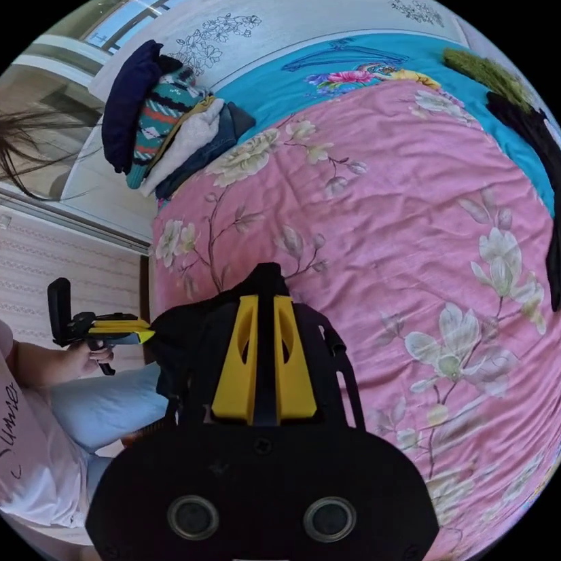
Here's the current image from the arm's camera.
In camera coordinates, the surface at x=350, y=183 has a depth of 27.6 centimetres.
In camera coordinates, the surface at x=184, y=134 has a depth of 38.7 centimetres.
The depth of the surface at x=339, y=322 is 24.2 centimetres.
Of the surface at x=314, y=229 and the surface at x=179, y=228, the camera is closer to the surface at x=314, y=229.
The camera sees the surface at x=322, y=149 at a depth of 31.4 centimetres.
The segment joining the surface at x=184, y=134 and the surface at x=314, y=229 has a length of 44.6 centimetres.
